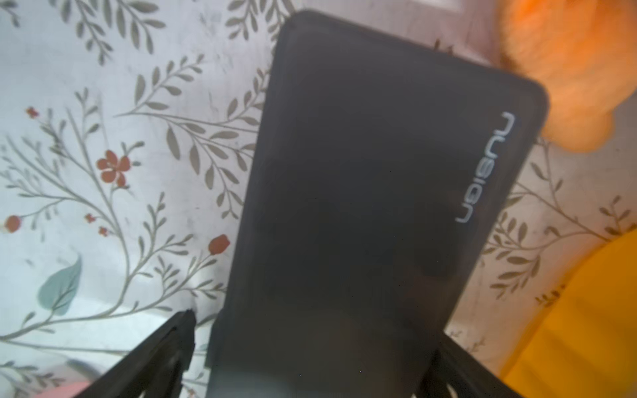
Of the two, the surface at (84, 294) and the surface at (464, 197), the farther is the surface at (84, 294).
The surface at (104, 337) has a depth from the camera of 9.6 cm.
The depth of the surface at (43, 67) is 7.6 cm.
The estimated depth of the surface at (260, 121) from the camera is 7.1 cm.
